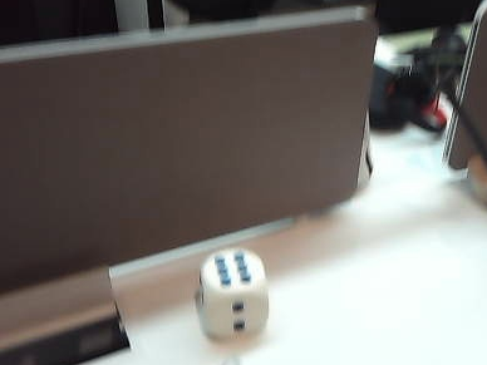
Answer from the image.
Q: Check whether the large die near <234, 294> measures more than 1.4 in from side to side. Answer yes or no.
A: Yes
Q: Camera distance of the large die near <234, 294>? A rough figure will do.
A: 71 cm
